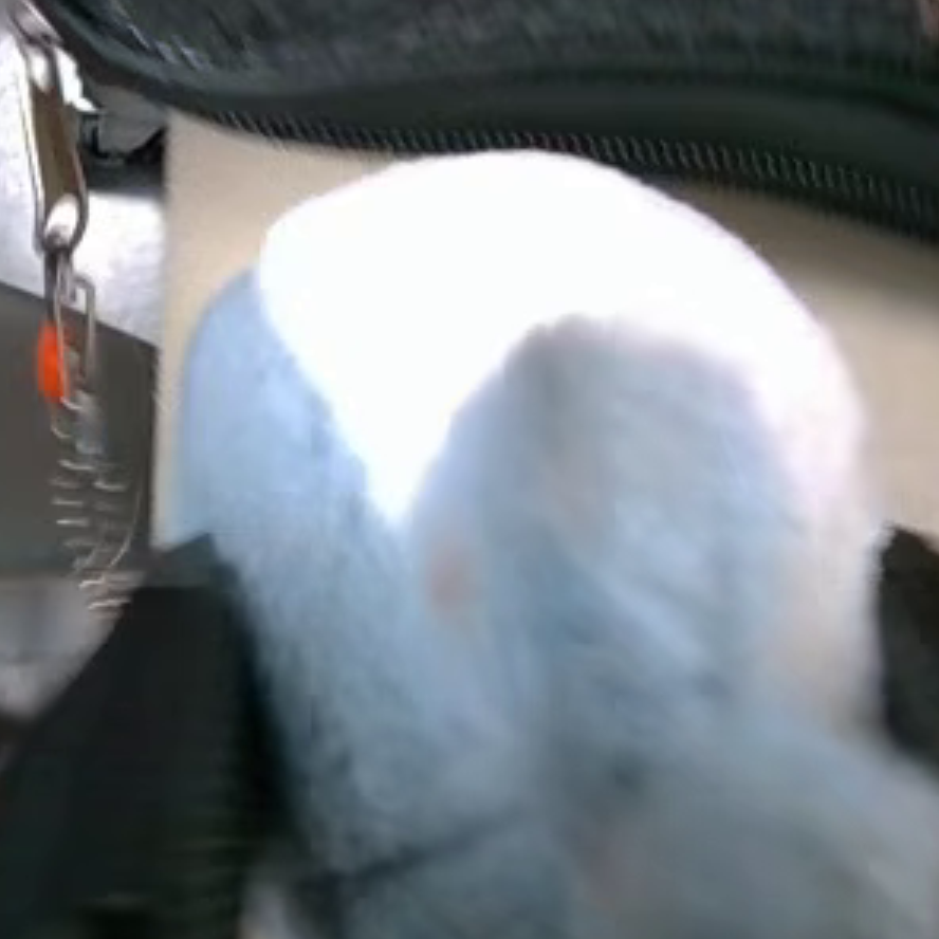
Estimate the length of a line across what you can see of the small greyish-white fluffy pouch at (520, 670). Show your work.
Physical span ≈ 4.0 cm
Edges: (281, 751), (876, 552)
Span in pixels = sqrt((876 - 281)^2 + (751 - 552)^2) = 627 px
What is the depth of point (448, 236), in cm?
8.8
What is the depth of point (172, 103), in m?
0.147
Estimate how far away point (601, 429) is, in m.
0.072
